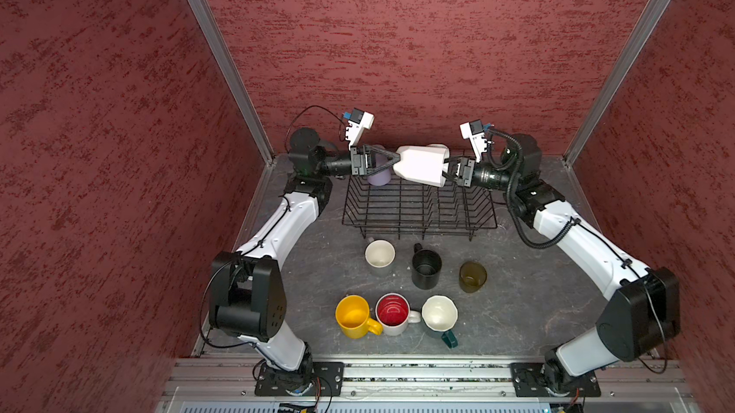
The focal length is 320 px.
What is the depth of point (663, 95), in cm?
83.3
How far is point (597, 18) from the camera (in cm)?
87.6
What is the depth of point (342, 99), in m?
1.069
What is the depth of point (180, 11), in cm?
78.5
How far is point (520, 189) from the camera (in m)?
0.632
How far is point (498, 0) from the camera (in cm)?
83.1
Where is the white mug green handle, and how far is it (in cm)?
(440, 312), 82.6 cm
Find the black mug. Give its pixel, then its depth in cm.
(426, 264), 90.9 cm
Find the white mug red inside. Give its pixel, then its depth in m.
(393, 311), 0.852 m
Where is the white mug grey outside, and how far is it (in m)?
(378, 253), 0.902 m
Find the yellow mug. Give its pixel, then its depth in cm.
(352, 312), 83.8 cm
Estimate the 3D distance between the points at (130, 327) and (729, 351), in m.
1.236
